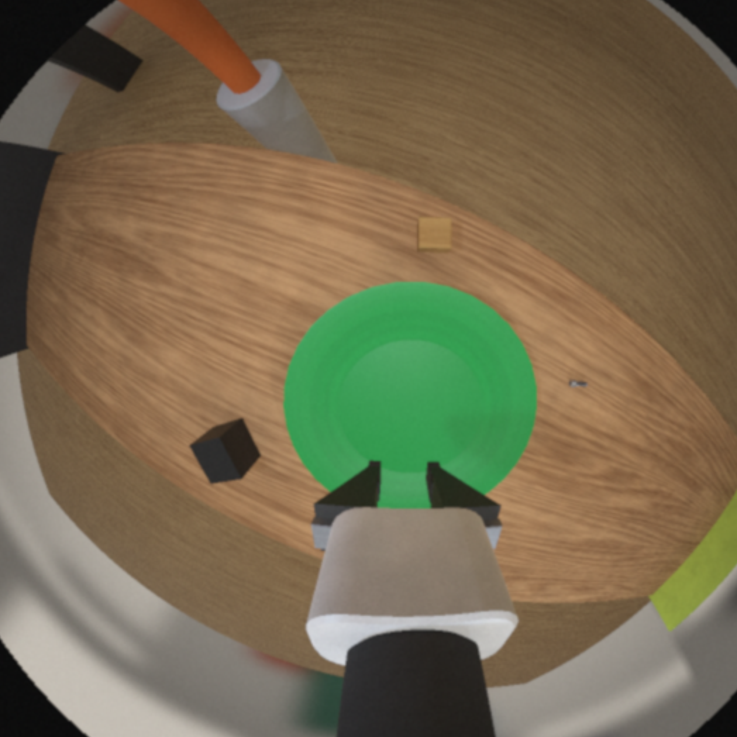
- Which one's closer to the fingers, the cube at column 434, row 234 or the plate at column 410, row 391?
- Closer one's the plate.
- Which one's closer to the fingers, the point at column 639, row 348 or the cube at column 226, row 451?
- Closer one's the cube at column 226, row 451.
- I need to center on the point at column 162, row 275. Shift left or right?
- Left, that's it.
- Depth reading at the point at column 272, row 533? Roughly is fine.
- Around 380 mm.
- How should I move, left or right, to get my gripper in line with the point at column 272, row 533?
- The answer is left.
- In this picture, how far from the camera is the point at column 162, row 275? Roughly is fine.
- Approximately 278 mm.
